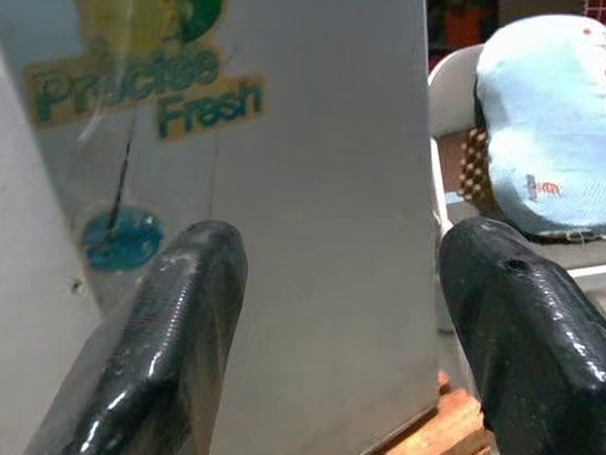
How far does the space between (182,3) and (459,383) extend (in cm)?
96.7

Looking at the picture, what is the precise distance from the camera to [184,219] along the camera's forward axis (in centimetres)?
50.0

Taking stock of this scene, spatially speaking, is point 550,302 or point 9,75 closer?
point 550,302

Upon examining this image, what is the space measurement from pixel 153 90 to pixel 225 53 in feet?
0.25

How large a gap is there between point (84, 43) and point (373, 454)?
30.44 inches

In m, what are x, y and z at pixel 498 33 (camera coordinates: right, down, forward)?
(0.401, -0.399, 0.979)

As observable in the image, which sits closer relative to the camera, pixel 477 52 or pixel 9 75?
pixel 9 75

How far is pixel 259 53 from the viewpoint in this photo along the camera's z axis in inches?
18.92

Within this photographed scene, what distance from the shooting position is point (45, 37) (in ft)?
1.29

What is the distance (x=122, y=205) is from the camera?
0.47 m

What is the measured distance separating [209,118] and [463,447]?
707 millimetres

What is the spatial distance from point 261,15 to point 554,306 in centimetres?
46.3

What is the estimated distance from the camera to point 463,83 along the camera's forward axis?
1.01 metres

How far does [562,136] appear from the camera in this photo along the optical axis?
3.072ft

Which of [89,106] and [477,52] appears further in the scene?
[477,52]

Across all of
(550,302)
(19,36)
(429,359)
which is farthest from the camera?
(429,359)

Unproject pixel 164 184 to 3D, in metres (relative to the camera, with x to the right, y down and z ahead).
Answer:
(-0.136, -0.041, 0.479)

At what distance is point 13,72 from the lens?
0.40 m

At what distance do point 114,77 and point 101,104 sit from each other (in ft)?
0.09

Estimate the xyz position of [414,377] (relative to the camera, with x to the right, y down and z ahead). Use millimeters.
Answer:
(181, 245, 793)

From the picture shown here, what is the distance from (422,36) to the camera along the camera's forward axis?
580 mm

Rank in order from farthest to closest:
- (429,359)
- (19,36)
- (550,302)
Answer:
(429,359), (19,36), (550,302)

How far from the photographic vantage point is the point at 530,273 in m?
0.07
